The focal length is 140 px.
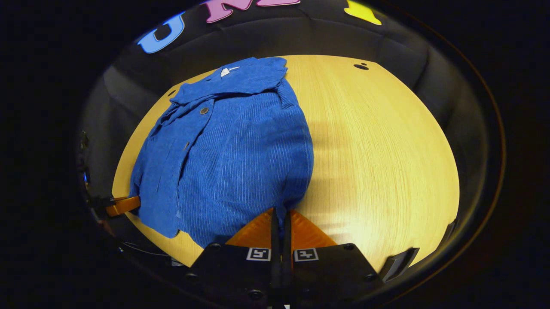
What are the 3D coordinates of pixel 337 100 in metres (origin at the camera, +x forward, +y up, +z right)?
(0.216, 0.122, 0.114)

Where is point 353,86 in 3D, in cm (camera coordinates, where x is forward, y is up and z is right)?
(23.5, 18.3, 17.4)

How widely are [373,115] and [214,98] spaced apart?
12.63 inches

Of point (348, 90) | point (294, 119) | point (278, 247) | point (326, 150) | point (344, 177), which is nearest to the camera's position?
point (278, 247)

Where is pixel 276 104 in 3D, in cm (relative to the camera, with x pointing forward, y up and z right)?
(22.0, 10.4, 0.1)

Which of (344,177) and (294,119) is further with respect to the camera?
(294,119)

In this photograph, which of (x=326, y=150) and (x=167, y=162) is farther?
(x=167, y=162)

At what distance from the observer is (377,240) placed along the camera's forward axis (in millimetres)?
95

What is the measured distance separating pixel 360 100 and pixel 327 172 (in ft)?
0.621

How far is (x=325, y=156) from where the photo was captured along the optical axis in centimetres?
16.2

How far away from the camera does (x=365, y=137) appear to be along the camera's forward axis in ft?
0.544

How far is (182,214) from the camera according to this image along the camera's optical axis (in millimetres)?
135

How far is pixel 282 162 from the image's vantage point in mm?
158

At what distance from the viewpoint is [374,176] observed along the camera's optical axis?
0.135 meters

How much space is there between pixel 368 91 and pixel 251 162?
0.297 metres

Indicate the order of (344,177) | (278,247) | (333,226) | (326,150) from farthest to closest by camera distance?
(326,150) → (344,177) → (333,226) → (278,247)

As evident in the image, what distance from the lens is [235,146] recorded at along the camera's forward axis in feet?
0.604

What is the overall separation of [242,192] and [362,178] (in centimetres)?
14.0

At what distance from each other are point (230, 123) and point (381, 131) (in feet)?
0.807

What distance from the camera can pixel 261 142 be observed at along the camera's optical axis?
0.181 metres

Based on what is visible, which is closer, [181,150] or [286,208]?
[286,208]

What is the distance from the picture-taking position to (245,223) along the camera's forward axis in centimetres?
12.9

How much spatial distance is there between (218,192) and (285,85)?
24.5 cm
